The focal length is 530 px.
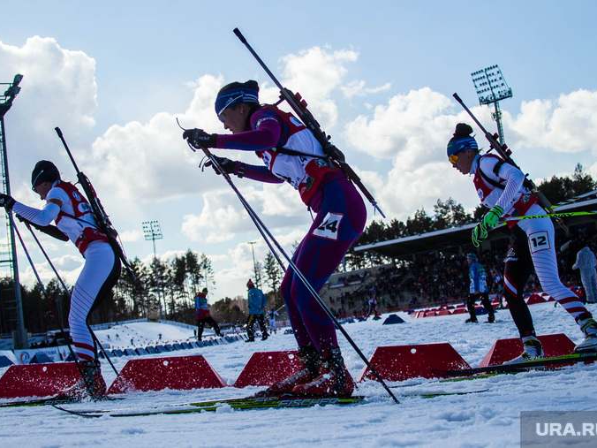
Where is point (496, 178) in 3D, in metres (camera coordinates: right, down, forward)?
(1.60, -0.36, 4.31)

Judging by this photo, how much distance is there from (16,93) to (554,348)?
29.0 meters

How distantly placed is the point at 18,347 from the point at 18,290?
9.83 ft

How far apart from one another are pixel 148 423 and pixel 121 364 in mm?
6186

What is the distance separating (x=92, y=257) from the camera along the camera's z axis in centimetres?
482

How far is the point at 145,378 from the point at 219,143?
2792mm

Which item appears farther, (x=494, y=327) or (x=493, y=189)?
(x=494, y=327)

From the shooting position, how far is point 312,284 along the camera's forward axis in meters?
3.32

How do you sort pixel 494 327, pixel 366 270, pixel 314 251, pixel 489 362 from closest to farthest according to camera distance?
pixel 314 251 < pixel 489 362 < pixel 494 327 < pixel 366 270

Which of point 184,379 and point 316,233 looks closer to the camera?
point 316,233

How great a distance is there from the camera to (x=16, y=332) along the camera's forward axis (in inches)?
926

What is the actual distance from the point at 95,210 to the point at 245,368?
2.07 meters

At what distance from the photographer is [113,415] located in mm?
3082

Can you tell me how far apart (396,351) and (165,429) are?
2.34 meters

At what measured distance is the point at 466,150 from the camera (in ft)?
14.9

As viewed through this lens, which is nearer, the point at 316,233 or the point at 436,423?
the point at 436,423

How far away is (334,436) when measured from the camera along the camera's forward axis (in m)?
2.09

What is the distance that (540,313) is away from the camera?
1207 cm

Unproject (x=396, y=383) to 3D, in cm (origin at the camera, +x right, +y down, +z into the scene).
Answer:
(71, 117, 390)

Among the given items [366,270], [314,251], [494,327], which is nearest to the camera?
[314,251]

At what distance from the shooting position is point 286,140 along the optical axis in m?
3.41

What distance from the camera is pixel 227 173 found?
3752mm

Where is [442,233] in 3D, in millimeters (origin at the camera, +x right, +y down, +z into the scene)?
(11154, 748, 41171)
